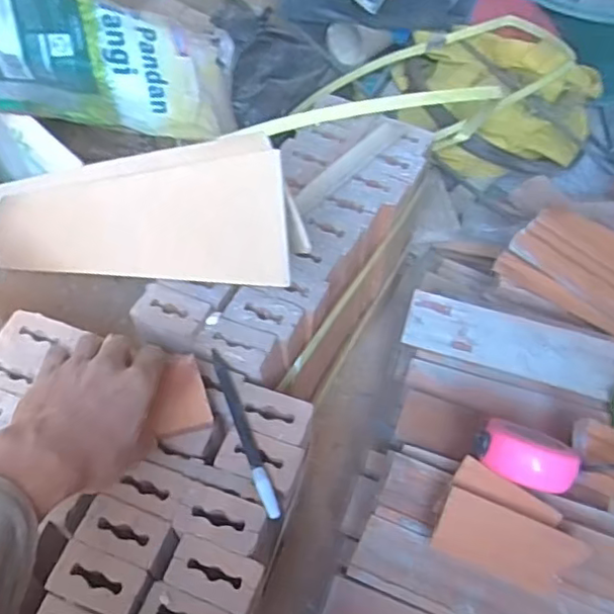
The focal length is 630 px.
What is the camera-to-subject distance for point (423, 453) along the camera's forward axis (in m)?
0.607

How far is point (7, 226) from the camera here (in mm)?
818

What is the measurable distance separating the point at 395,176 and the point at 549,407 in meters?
0.284

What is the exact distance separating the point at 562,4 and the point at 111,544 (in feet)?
3.069

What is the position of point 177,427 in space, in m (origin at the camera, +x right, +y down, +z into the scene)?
(-0.097, 0.091, 0.458)

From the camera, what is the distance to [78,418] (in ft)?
1.210

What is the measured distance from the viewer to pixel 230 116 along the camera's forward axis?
0.876 meters

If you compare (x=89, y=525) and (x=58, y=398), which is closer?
(x=58, y=398)

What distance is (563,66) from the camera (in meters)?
0.867

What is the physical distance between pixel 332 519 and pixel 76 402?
0.357 meters

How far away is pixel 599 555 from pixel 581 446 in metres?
0.100

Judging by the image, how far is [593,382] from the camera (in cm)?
66.4

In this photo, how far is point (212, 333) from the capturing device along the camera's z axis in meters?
0.538

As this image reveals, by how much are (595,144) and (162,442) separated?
83.3 cm

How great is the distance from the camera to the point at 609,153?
984 millimetres

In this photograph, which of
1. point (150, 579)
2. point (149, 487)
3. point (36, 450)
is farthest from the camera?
point (149, 487)

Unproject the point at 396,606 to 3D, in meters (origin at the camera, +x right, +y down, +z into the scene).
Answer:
(0.085, 0.285, 0.571)

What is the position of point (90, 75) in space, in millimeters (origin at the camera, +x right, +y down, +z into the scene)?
(-267, -279, 806)

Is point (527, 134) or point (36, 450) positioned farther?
point (527, 134)

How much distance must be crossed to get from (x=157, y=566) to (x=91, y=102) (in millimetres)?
570

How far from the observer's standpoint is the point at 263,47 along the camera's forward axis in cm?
92.3

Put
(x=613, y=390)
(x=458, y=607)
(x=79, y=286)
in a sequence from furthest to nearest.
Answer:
(x=79, y=286) → (x=613, y=390) → (x=458, y=607)
